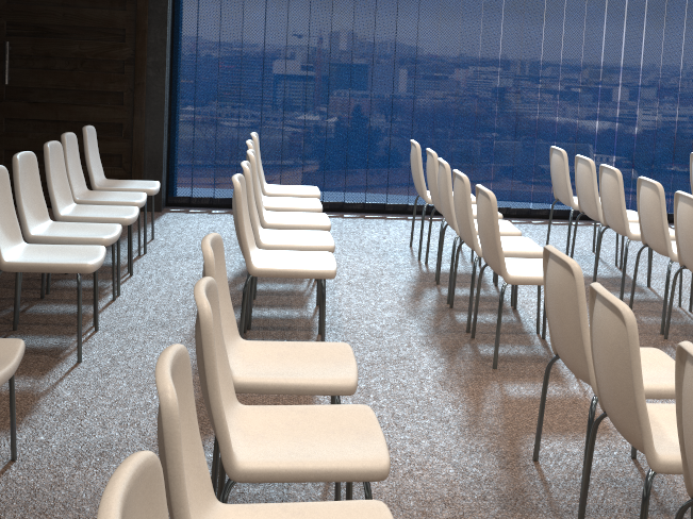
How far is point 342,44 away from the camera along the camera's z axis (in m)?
8.64

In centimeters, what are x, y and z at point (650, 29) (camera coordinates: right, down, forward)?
(299, -225, 880)

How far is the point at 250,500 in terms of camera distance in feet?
11.1

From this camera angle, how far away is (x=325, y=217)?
6168 millimetres

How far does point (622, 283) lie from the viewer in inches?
239

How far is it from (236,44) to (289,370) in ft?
19.2

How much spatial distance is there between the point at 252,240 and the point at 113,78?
3.99 meters

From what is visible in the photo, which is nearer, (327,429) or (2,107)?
(327,429)

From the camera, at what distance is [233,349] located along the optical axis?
11.3ft

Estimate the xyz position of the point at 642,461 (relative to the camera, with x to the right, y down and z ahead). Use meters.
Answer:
(1.18, 0.80, 3.78)

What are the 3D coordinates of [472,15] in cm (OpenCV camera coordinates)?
(120, -233, 866)

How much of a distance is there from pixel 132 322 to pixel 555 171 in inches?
142

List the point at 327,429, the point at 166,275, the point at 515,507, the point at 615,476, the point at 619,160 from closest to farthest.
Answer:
the point at 327,429 → the point at 515,507 → the point at 615,476 → the point at 166,275 → the point at 619,160

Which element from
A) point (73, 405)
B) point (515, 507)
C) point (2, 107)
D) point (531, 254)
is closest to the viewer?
point (515, 507)

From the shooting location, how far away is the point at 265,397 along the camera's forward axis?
431 cm

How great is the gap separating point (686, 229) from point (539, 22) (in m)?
4.32

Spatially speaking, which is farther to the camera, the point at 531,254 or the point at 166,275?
the point at 166,275

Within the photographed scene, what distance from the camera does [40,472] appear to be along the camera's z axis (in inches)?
139

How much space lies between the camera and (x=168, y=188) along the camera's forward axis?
894 centimetres

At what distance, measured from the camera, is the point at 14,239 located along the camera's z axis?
4.89 meters

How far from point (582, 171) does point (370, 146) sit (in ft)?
8.84

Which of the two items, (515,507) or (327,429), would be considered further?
(515,507)

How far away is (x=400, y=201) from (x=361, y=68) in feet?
4.40
